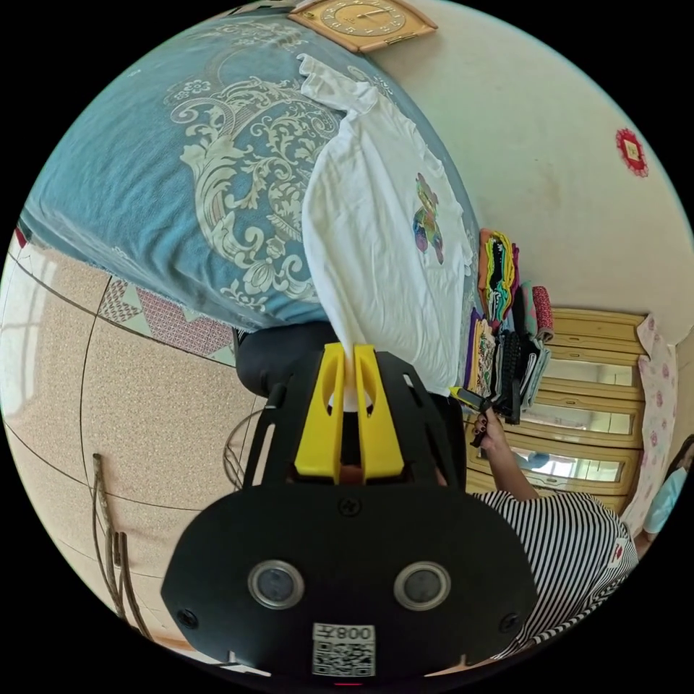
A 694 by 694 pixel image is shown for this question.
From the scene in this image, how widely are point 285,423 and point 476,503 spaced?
0.073 metres

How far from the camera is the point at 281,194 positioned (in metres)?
0.199

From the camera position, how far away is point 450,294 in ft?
1.940

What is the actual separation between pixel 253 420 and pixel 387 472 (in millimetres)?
933

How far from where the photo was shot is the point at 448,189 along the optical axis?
0.607 m

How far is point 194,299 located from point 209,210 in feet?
0.528

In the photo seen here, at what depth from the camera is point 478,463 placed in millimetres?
1625

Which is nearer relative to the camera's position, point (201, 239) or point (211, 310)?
point (201, 239)

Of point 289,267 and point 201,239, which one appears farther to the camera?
point 289,267

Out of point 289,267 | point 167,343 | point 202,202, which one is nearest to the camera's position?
point 202,202

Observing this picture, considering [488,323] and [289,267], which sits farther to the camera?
[488,323]

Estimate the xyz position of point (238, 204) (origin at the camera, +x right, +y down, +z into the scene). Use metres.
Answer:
(-0.120, -0.159, 0.163)

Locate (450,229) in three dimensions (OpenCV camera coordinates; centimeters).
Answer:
(35.9, -44.3, 59.9)

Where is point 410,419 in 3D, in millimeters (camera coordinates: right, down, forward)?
(24, 26, 76)

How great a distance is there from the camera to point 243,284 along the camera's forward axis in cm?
21.0

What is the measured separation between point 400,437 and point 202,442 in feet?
3.078

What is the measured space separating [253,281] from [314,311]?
9.4 centimetres

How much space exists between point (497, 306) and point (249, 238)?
1278mm

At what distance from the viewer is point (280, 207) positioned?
0.201 m

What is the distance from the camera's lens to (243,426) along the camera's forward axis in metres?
0.801

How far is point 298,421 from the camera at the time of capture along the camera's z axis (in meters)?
0.075

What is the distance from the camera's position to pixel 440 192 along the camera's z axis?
1.797 feet

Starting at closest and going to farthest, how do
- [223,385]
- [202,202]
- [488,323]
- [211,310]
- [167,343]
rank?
[202,202]
[211,310]
[167,343]
[223,385]
[488,323]
